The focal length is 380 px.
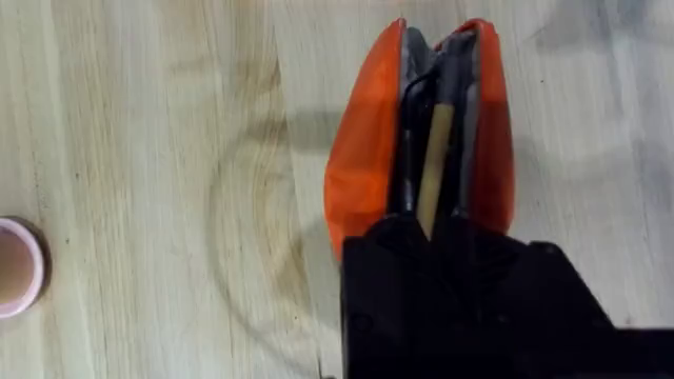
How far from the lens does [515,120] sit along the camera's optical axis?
0.262 metres

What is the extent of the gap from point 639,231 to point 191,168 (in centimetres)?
31.6

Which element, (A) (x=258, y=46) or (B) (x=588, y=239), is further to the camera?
(A) (x=258, y=46)

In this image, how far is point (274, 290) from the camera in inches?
11.23

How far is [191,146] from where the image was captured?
0.966 feet

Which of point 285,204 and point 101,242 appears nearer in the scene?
point 285,204

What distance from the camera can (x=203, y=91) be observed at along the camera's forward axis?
0.293 meters

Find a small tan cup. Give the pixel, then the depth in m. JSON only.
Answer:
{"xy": [16, 267], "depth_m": 0.298}

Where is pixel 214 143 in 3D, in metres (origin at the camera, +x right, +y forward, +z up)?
(-0.091, 0.292, 0.038)

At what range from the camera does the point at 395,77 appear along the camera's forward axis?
0.204 m

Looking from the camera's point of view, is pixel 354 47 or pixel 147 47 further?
pixel 147 47

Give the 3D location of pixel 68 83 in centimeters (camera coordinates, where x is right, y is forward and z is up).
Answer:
(-21.4, 30.9, 8.9)

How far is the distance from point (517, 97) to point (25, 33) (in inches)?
15.25

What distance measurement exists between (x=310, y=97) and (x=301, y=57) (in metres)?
0.030

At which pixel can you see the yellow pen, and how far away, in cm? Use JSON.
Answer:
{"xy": [436, 158], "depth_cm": 19.4}

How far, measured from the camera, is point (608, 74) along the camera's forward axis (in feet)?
0.835

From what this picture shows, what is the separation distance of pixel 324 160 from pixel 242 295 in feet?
0.389

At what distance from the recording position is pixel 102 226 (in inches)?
12.00

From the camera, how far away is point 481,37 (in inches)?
7.52
